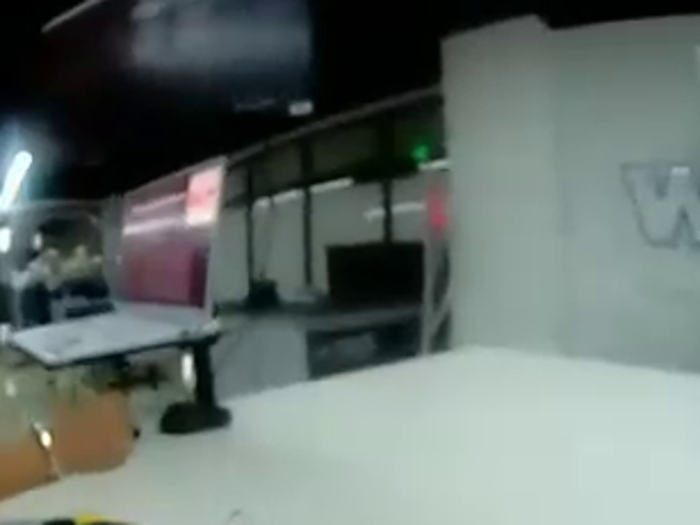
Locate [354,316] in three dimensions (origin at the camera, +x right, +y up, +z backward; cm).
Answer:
(2.6, -29.6, -265.5)

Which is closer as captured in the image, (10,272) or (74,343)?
(74,343)

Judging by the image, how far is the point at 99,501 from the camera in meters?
0.376

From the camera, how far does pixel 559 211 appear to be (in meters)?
2.753

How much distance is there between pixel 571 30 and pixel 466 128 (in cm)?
107.6

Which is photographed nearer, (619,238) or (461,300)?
(619,238)

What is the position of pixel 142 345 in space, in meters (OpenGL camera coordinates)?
(-0.272, -0.102, -0.585)

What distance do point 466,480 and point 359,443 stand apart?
160 millimetres

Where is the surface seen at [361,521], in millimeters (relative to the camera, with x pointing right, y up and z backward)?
(12, -214, -360)

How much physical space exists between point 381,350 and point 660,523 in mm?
2479

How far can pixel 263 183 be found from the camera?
4.680m

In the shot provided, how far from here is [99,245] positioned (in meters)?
4.078

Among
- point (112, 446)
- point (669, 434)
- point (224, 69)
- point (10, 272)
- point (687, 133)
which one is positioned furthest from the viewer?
point (10, 272)

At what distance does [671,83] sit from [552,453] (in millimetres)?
2980

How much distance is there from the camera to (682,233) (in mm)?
2398

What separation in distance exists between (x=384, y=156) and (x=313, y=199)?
0.797 m

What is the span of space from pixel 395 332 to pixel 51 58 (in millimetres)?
2417

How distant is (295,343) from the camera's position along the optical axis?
2401 millimetres

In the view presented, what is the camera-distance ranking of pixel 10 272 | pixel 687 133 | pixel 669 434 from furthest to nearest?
pixel 10 272 → pixel 687 133 → pixel 669 434

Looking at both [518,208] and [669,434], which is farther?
[518,208]

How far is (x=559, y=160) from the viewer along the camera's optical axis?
2797 millimetres

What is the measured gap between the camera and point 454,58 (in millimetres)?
3193

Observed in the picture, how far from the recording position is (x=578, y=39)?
2.760 m
